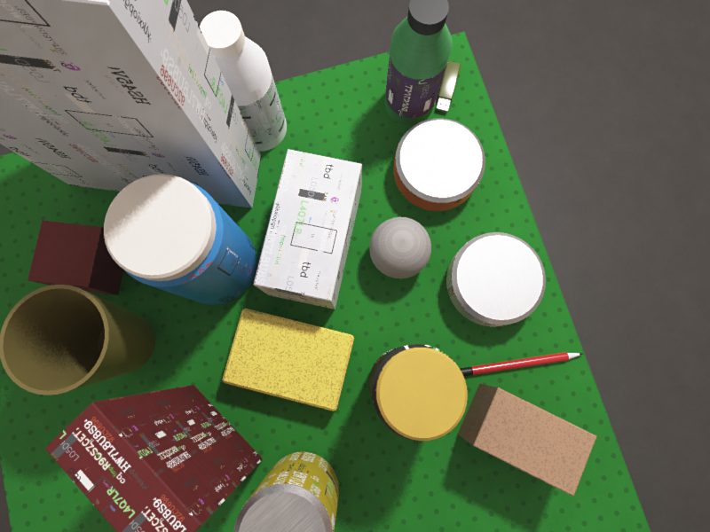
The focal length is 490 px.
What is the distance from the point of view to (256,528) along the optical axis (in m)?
0.323

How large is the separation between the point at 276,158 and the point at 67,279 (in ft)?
0.725

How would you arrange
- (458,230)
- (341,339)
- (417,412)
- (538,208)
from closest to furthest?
(417,412)
(341,339)
(458,230)
(538,208)

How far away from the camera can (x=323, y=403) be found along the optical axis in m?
0.426

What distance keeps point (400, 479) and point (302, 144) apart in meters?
0.336

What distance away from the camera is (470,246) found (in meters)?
0.445

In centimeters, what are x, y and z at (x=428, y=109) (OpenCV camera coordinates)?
(7.2, -15.4, 48.4)

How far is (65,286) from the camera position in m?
0.362

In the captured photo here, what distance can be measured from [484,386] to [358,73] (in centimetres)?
33.9

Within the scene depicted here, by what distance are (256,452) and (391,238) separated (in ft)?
0.753

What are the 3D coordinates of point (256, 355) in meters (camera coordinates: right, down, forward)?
(-0.087, 0.080, 0.433)

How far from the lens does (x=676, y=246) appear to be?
1188 millimetres

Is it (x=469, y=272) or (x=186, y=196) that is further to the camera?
(x=469, y=272)

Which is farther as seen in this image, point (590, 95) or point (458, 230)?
point (590, 95)

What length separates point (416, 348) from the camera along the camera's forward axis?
340 mm

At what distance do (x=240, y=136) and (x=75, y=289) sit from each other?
17.7 centimetres

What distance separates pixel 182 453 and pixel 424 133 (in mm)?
339

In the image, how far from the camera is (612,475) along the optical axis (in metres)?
0.442

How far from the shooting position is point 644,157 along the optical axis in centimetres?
123.0

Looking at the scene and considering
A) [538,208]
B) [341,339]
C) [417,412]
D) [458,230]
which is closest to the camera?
[417,412]

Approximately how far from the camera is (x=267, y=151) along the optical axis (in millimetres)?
500

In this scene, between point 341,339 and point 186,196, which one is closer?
point 186,196

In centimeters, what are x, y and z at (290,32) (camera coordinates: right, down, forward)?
(-17.0, -61.9, 129.8)
